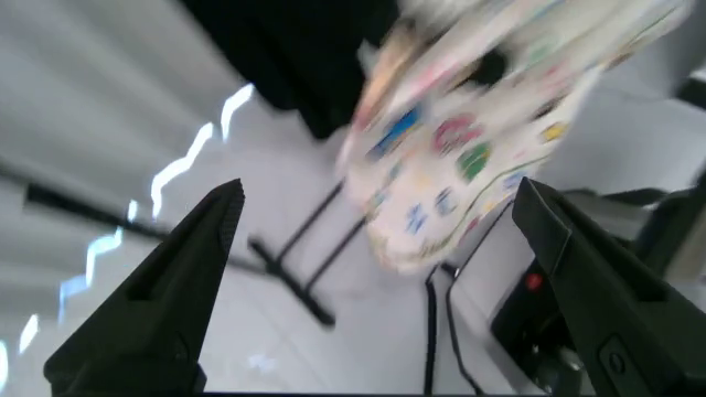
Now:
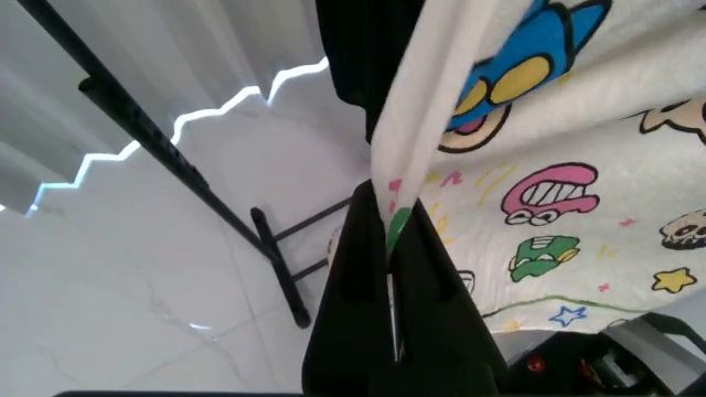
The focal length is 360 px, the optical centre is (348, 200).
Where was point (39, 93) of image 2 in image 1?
[20, 214]
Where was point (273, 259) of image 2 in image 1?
[283, 278]
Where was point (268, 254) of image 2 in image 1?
[274, 275]
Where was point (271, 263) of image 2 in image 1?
[283, 281]
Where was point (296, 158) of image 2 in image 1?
[269, 178]
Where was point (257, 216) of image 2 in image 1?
[256, 244]
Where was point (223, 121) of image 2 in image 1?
[193, 172]
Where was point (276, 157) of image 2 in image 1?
[251, 184]
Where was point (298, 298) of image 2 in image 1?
[316, 304]
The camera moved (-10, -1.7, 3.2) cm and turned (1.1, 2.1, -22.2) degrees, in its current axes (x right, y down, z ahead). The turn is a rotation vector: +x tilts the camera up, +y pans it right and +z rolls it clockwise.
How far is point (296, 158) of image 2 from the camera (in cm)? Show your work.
Match in image 1: (269, 178)
Lens distortion: small
Without the rotation = (269, 178) rotated by (-1.1, -2.1, 22.2) degrees = (269, 154)
Disparity in x = 269 − 296 = -27 px
Pixels from centre = 269 − 348 = -79 px
Depth = (focal length × move right − pixels from centre × move ahead) / disparity = (360 × (-10) − (-79) × 3.2) / (-27) = (-3600 − (-252.8)) / (-27) = -3347.2 / (-27) = 124.0 cm
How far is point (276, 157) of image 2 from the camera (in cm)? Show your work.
Match in image 1: (251, 184)
Lens distortion: small
Without the rotation = (251, 184) rotated by (-1.1, -2.1, 22.2) degrees = (249, 152)
Disparity in x = 249 − 276 = -27 px
Pixels from centre = 249 − 348 = -99 px
Depth = (focal length × move right − pixels from centre × move ahead) / disparity = (360 × (-10) − (-99) × 3.2) / (-27) = (-3600 − (-316.8)) / (-27) = -3283.2 / (-27) = 121.6 cm
